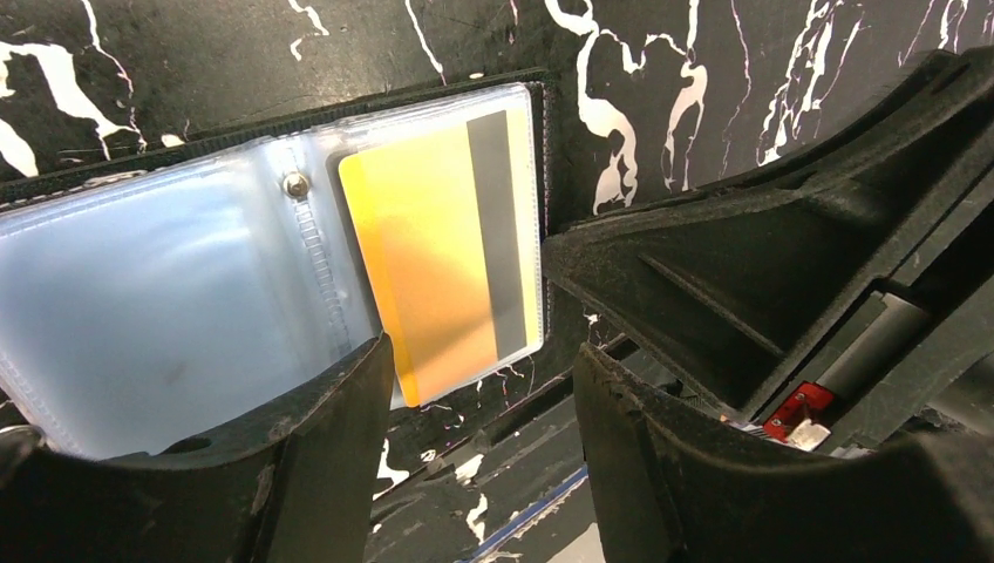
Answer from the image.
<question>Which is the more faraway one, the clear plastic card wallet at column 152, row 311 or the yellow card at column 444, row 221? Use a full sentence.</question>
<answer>Of the clear plastic card wallet at column 152, row 311 and the yellow card at column 444, row 221, the one with the larger depth is the yellow card.</answer>
